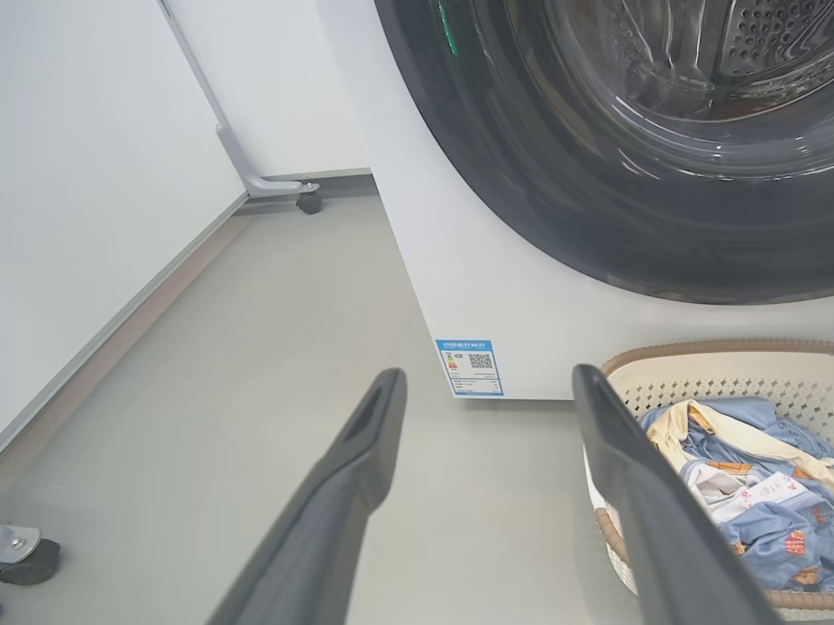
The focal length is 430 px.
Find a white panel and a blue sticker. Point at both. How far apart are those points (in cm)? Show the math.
White panel: pixel (56, 218), depth ≈ 64.3 cm
Blue sticker: pixel (470, 366), depth ≈ 46.5 cm
Gap in the image plane ≈ 67.9 cm
Depth gap = 64.3 - 46.5 = 17.8 cm
Total distance = sqrt(gap in the image plane^2 + depth gap^2) = sqrt(67.9^2 + 17.8^2) = 70.2 cm
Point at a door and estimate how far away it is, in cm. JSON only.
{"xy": [621, 234], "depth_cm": 30.7}
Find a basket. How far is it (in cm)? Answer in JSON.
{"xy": [793, 347], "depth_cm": 36.7}
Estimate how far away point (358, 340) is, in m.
0.65
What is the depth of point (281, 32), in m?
0.76
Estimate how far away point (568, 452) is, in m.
0.47
